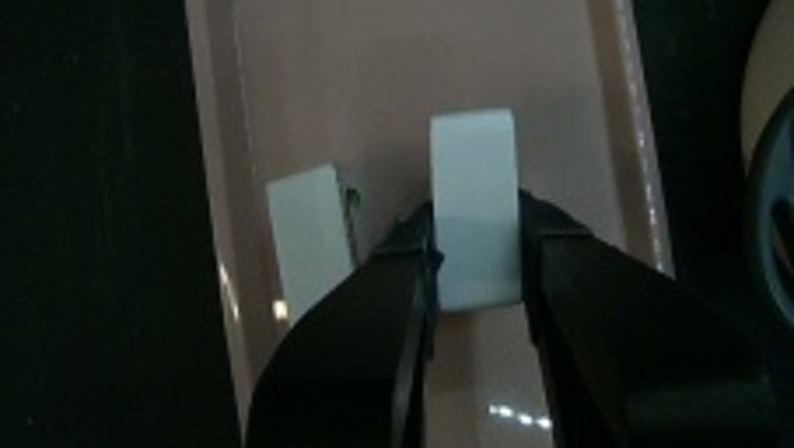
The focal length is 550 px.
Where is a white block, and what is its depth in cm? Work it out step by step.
Position in the image: (473, 155)
Edges: (434, 212), (514, 207)
Size in pixels = √((514 − 434)² + (212 − 207)²) = 80 px
True size ≈ 1.9 cm
Depth = focal length × true size / size in pixels = 550 × 1.9 / 80 = 13.1 cm
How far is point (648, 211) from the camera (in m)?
0.191
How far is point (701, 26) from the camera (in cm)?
20.6
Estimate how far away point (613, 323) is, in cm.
8.5
